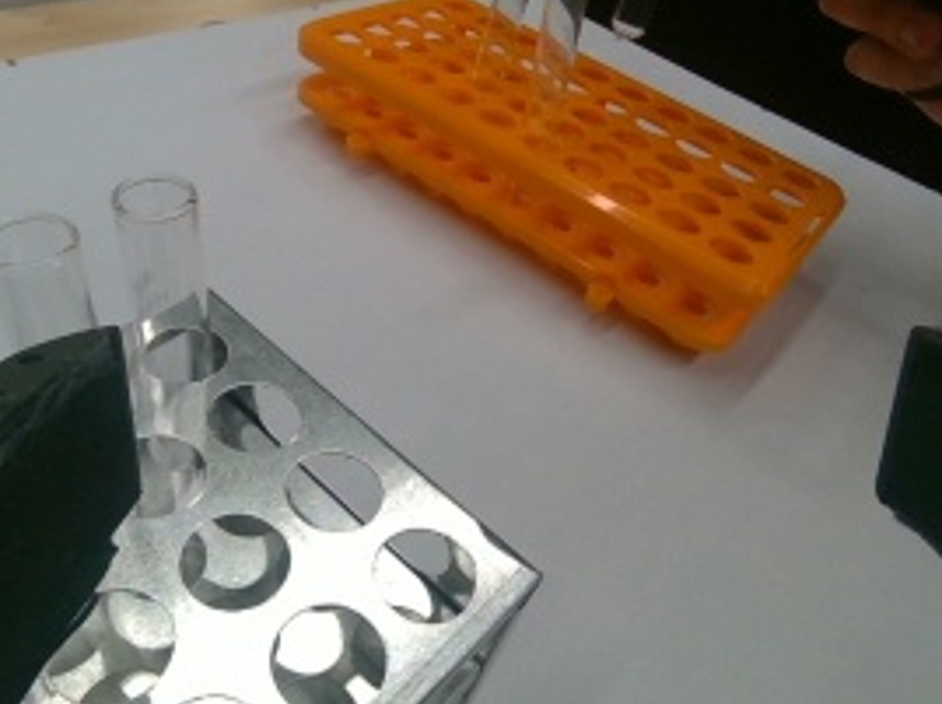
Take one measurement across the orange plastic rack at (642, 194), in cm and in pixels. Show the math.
Real span ~ 24.0 cm
Edges: (301, 32), (787, 281)
Span in the image = sqrt((787 - 301)**2 + (281 - 32)**2) = 546 px
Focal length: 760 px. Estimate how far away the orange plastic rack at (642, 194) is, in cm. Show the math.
Depth = focal length * real span / span in the image = 760 * 24.0 / 546 = 33.4 cm
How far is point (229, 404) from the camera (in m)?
0.158
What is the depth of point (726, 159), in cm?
34.5
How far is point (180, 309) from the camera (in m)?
0.153
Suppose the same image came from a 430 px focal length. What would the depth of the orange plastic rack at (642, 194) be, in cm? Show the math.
Depth = focal length * real span / span in the image = 430 * 24.0 / 546 = 18.9 cm
